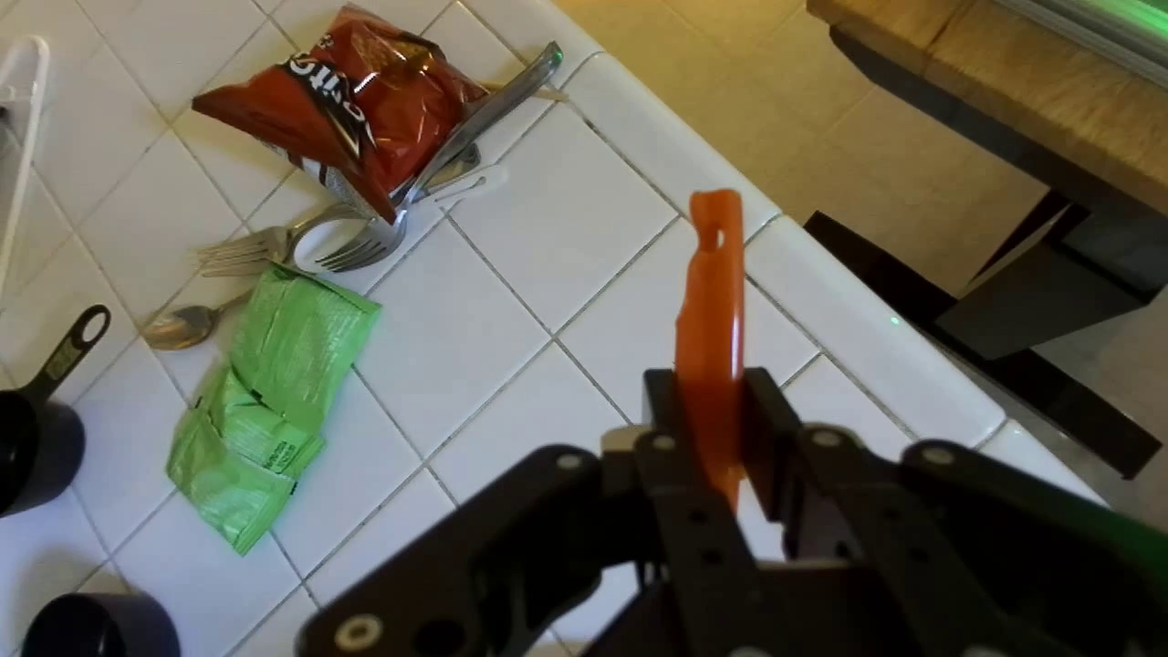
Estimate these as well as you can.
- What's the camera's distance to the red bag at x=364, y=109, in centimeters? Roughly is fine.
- Estimated at 43 cm.
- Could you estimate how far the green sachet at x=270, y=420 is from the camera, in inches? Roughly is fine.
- Its depth is about 17 in.
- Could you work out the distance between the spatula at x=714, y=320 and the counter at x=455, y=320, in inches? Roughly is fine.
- Somewhere around 12 in.
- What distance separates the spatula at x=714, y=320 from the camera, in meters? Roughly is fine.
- Roughly 0.16 m.
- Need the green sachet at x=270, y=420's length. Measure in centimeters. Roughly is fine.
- It's 17 cm long.
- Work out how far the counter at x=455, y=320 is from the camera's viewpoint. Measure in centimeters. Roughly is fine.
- That's 43 cm.
